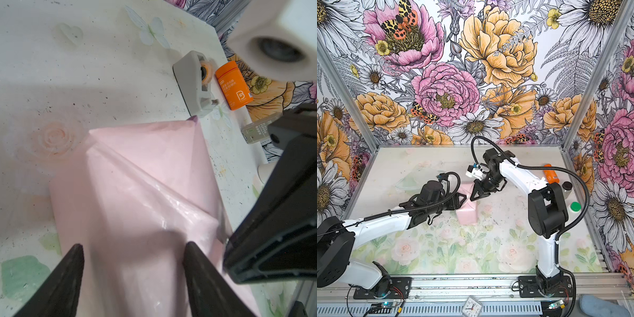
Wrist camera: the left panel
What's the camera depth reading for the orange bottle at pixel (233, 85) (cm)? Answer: 44.9cm.
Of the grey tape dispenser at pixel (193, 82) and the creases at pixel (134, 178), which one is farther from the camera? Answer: The grey tape dispenser.
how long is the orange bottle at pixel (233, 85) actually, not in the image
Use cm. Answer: 11.1cm.
